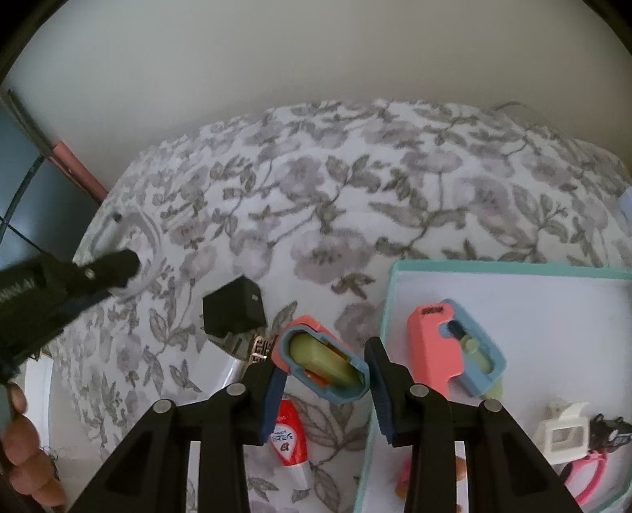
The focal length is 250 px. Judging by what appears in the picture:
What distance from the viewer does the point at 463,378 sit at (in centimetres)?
13.1

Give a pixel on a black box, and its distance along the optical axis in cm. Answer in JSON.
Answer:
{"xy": [234, 310], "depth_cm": 20.0}

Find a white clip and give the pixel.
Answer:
[564, 434]

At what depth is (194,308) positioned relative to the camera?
0.251 meters

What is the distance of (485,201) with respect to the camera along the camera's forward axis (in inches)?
8.11

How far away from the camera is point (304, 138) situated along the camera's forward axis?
0.341m

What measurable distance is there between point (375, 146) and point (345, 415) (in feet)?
0.957

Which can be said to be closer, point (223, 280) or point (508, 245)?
point (508, 245)

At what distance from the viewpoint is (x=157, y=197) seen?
0.417 meters

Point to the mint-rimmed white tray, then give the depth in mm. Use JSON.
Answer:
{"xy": [391, 286], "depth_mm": 172}

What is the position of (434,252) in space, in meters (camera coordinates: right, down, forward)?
(0.102, -0.005, 0.201)

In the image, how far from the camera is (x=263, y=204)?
0.955 ft

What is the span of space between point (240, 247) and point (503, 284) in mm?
257

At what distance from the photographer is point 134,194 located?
482 mm

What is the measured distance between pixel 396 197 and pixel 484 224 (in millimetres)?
91

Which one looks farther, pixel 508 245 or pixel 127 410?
pixel 127 410

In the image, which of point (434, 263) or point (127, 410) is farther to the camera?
point (127, 410)

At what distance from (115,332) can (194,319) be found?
0.184m

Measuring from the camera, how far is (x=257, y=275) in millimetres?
245

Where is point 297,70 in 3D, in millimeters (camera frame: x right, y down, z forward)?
(-36, -342, 370)
